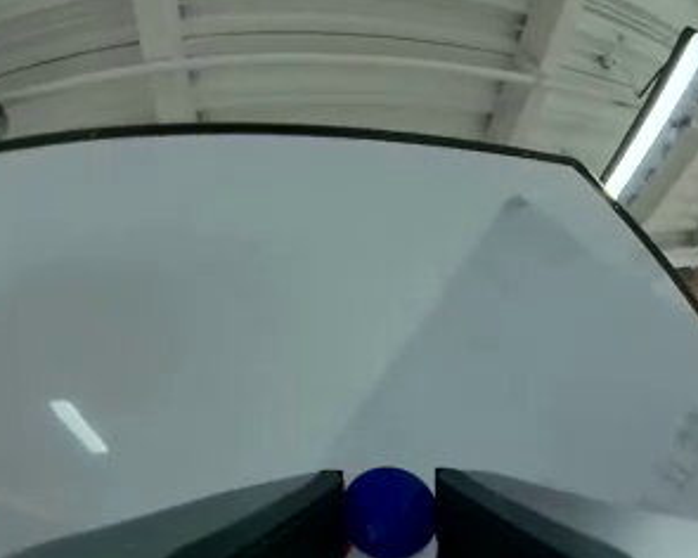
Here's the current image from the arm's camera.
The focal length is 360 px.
the paper at (576, 379) depth from viewpoint: 197 mm
camera range to the blue magnet at (389, 516): 86 mm
range to the point at (318, 277): 212 mm
